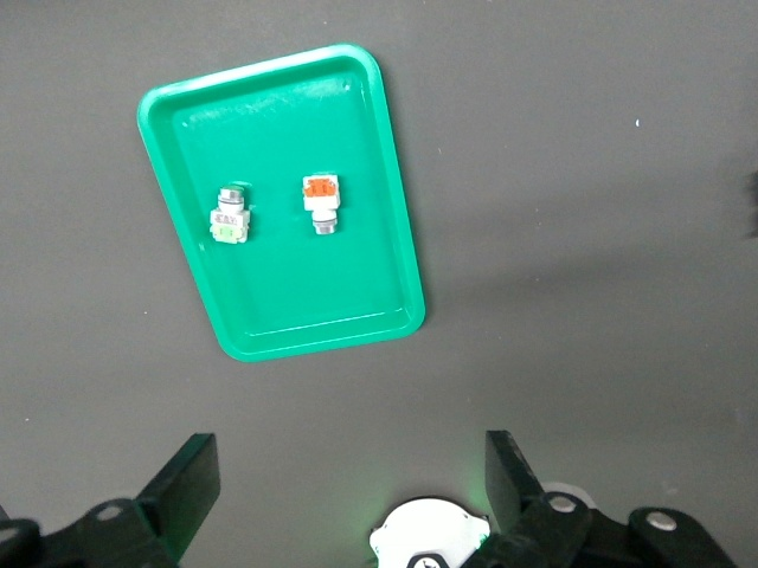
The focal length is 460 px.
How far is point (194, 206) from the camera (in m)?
0.534
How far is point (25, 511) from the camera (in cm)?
73.8
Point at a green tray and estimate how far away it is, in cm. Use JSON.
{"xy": [293, 290], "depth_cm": 57.8}
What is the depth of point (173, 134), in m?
0.510
